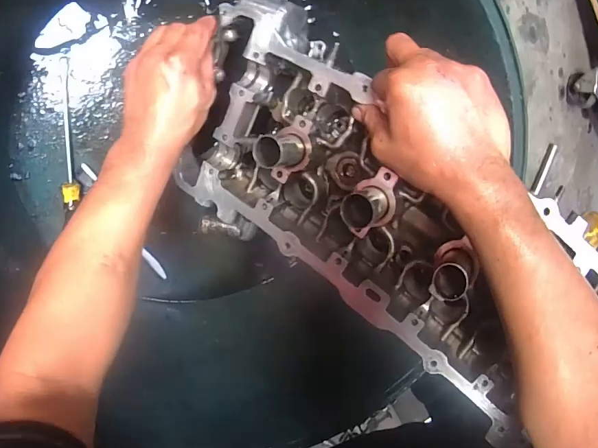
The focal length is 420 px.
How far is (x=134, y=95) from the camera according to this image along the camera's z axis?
339 mm

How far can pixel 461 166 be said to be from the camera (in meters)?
0.259

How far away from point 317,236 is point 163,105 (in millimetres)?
182

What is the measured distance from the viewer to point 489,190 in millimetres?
252

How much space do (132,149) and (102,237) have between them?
3.25 inches

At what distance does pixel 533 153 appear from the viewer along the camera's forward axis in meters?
0.753

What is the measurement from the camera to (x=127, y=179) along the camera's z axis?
312 millimetres

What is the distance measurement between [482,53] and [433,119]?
0.488ft

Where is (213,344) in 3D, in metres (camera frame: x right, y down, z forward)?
(-0.104, 0.151, 0.508)

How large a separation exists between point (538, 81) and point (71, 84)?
78.4cm

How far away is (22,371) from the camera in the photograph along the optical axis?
0.226 metres

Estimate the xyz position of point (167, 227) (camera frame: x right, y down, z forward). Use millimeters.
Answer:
(-169, 4, 527)

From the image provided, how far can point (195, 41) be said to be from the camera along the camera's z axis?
1.071 feet

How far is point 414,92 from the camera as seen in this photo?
26.5 cm

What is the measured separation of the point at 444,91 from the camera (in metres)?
0.261

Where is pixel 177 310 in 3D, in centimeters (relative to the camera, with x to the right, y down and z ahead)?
(-17.0, 12.3, 57.3)
